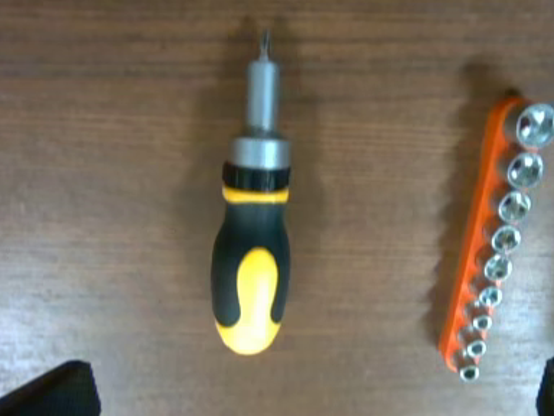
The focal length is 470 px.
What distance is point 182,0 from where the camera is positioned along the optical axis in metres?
0.17

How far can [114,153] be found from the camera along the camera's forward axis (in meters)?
0.19

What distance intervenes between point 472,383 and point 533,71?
0.15m

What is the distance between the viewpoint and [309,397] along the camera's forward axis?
22.2 centimetres

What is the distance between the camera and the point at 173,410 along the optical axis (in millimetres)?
225

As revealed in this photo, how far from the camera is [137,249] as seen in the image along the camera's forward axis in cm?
19.9

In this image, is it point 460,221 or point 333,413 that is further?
point 333,413

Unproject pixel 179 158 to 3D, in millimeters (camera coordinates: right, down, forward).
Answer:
(-37, -19, 188)

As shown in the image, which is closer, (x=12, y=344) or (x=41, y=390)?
(x=41, y=390)

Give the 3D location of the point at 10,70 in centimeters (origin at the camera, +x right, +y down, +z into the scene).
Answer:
(-9.6, -5.0, 18.0)

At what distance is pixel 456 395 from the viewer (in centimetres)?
22.1

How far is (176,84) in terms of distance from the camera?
0.18 metres

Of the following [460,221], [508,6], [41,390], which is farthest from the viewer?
[460,221]

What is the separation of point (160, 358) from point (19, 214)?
3.34 inches

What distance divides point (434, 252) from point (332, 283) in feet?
0.15

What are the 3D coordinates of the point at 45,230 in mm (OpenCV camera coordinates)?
(-93, 9, 198)

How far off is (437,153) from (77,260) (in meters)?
0.15

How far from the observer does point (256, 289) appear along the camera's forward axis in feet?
0.55

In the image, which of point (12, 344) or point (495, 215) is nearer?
point (495, 215)

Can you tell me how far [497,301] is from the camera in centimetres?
18.1

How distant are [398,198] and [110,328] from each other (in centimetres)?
13.7

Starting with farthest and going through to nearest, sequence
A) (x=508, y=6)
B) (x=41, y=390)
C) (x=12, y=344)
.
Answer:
(x=12, y=344), (x=508, y=6), (x=41, y=390)

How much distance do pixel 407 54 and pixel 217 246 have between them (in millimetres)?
101
